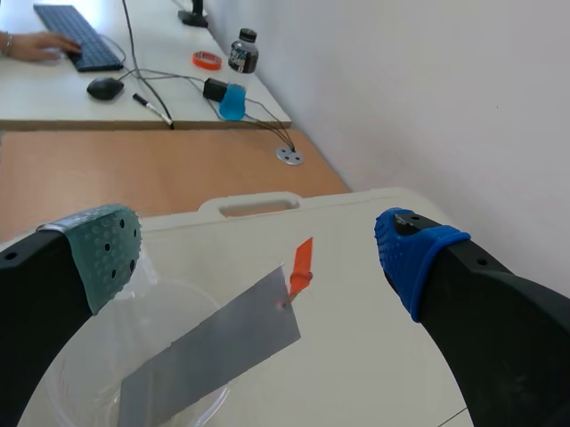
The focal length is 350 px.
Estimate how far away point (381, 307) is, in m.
0.35
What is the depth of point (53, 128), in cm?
71.6
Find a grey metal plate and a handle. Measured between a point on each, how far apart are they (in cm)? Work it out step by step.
Grey metal plate: at (254, 326), depth ≈ 17.8 cm
Handle: at (234, 205), depth ≈ 40.6 cm
Difference in the image plane ≈ 8.1 cm
Depth difference = 40.6 − 17.8 = 22.8 cm
Straight-line distance = √(difference in the image plane² + depth difference²) = √(8.1² + 22.8²) = 24.2 cm
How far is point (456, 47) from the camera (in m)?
0.58
